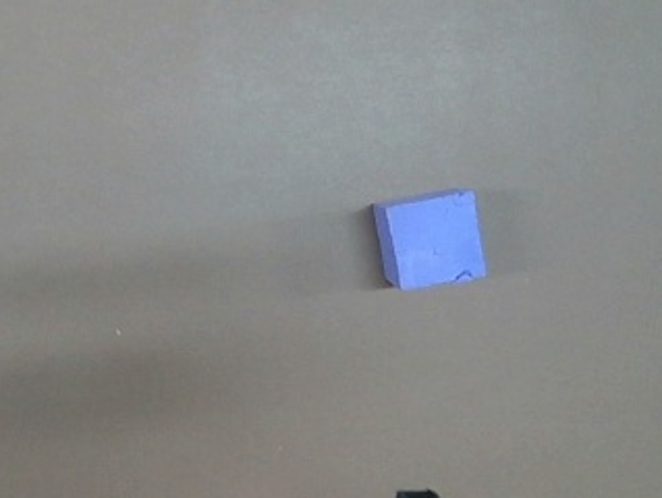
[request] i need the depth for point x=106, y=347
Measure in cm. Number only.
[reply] 60
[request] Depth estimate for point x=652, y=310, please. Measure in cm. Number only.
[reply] 65
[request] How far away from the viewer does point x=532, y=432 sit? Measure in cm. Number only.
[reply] 65
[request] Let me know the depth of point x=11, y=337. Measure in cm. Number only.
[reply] 60
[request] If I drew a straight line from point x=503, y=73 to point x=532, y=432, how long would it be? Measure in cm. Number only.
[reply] 27
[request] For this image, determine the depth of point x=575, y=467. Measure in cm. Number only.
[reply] 66
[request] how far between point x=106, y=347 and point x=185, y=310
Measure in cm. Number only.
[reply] 7
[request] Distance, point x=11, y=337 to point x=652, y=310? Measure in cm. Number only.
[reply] 49
